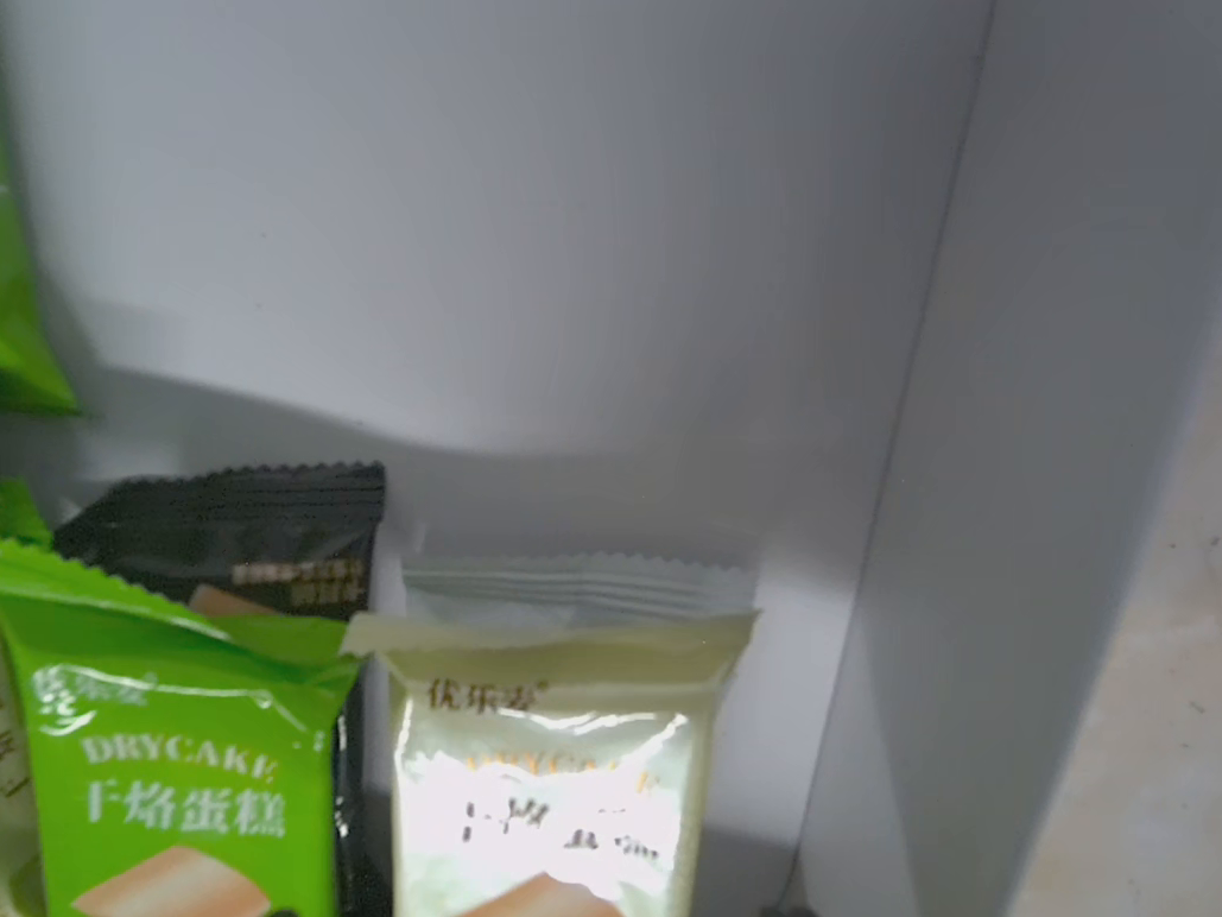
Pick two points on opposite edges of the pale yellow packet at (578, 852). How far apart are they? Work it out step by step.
Actual size ≈ 4.1 cm
Opposite edges: (395, 857), (698, 849)
Apparent size = √((698 - 395)² + (857 - 849)²) = 303 px
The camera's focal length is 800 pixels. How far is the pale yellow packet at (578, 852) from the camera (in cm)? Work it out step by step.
Depth = focal length × actual size / apparent size = 800 × 4.1 / 303 = 10.8 cm
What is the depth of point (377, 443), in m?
0.124
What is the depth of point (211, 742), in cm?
10.6
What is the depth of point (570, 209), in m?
0.111
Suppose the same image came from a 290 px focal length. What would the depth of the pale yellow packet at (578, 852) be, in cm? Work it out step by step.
Depth = focal length × actual size / apparent size = 290 × 4.1 / 303 = 3.9 cm
